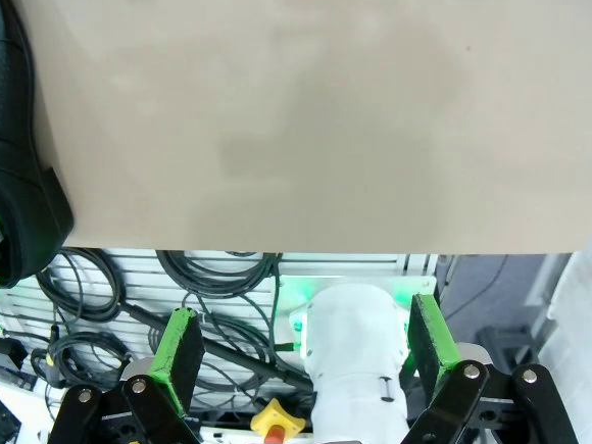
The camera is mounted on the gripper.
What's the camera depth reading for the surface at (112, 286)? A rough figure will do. 0.54 m
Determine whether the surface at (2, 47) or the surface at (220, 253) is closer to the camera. The surface at (2, 47)
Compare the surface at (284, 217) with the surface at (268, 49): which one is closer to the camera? The surface at (268, 49)
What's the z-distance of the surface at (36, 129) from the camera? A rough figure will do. 0.27 m
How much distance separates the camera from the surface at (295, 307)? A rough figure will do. 0.55 m
